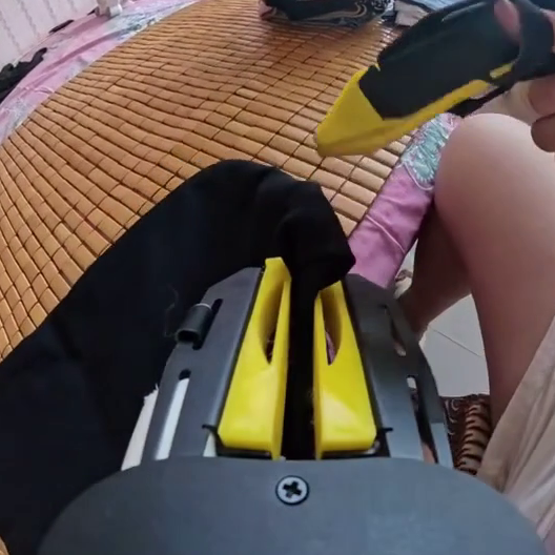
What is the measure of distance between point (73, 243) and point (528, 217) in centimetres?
65.2

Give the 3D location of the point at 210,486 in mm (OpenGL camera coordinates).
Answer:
(-13, -40, -48)

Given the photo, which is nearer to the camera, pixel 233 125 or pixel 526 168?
pixel 526 168

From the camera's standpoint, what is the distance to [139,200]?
0.46m

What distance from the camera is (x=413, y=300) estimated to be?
0.63 meters

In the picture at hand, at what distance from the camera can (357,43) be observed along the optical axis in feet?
1.93

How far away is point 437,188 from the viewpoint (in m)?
0.41

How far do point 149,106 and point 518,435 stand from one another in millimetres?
838

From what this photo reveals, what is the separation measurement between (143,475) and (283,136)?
19.88 inches

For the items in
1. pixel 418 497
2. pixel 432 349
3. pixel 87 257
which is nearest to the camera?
pixel 418 497

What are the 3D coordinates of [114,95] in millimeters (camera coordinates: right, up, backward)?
(-441, 465, -622)

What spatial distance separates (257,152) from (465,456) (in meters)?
0.53

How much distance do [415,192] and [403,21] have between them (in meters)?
0.61

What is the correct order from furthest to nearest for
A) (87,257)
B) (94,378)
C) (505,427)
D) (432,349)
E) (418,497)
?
(432,349), (87,257), (94,378), (505,427), (418,497)

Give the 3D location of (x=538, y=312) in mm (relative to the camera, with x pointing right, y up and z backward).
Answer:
(247, -38, -212)

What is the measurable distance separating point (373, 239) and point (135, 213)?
1.220ft

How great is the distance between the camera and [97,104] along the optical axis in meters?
0.62

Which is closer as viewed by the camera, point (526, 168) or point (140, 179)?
point (526, 168)

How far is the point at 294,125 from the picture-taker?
18.77 inches

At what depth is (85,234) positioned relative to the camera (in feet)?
1.46

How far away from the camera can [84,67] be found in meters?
0.75

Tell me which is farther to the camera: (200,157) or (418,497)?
(200,157)

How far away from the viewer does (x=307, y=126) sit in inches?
18.56
